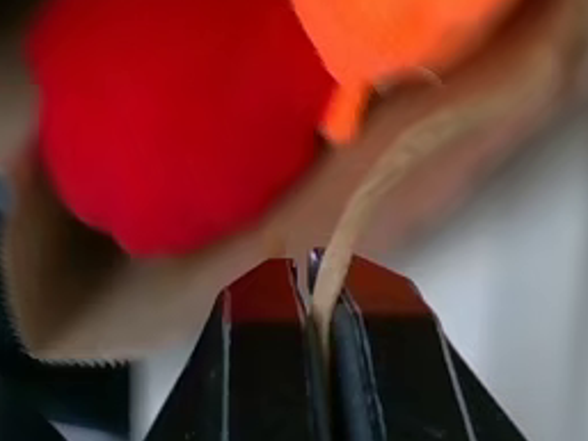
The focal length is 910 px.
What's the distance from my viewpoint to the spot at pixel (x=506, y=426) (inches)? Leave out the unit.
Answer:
2.7
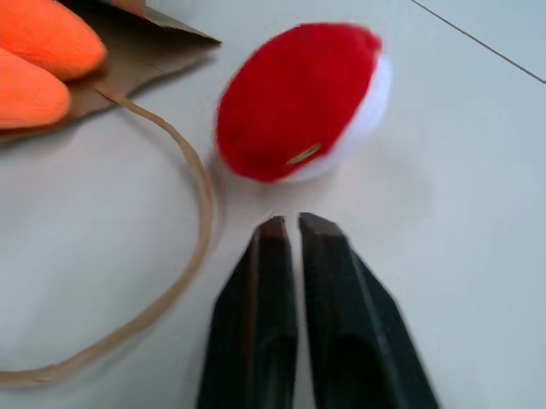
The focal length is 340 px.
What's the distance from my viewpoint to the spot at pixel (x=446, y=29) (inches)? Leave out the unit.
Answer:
8.0
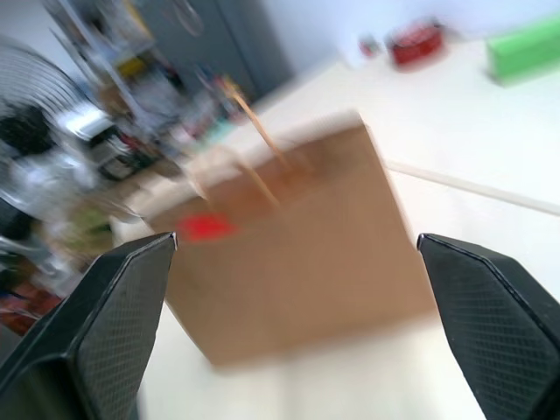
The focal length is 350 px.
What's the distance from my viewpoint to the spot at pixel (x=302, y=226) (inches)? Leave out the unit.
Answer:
8.3
